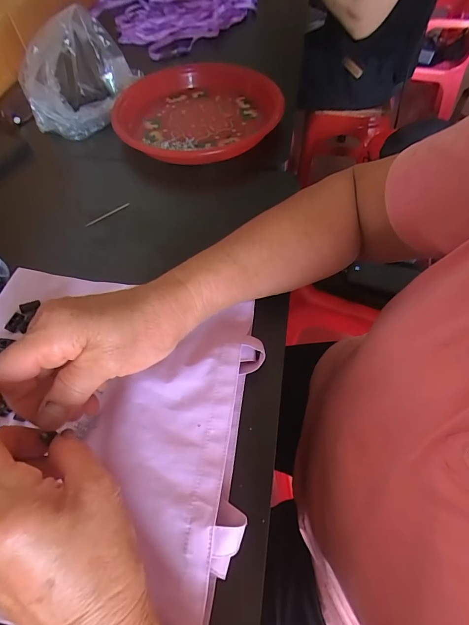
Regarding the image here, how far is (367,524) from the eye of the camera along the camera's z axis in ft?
0.831

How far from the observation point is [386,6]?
789 millimetres

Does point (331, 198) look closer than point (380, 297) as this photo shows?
Yes

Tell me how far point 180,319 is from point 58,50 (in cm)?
45.7

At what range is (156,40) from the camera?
65.2 centimetres

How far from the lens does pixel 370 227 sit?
0.315 meters

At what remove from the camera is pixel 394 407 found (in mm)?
243

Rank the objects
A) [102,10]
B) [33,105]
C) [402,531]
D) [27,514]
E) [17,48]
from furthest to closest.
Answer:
1. [102,10]
2. [17,48]
3. [33,105]
4. [402,531]
5. [27,514]

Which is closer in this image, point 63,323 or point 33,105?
point 63,323

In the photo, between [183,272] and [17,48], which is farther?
[17,48]

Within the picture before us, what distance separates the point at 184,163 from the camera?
44.7 cm

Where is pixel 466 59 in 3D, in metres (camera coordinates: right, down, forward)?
(1.011, -1.106, 1.498)

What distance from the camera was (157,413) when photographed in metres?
0.264

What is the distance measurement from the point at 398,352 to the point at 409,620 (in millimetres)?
165

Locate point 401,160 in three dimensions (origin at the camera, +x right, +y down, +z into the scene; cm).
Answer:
(13.4, -12.1, 27.4)

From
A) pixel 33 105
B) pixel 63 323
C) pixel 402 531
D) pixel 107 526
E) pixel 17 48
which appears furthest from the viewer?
pixel 17 48

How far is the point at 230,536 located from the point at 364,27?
1.068m

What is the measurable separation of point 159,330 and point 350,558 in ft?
0.763

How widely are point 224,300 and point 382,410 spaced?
14.3 centimetres

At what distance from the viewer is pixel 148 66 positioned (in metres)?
0.623

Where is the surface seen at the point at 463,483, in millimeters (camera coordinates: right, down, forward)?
(128, 95, 192)

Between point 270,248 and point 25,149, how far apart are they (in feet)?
1.375

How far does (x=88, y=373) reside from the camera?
20.4 cm
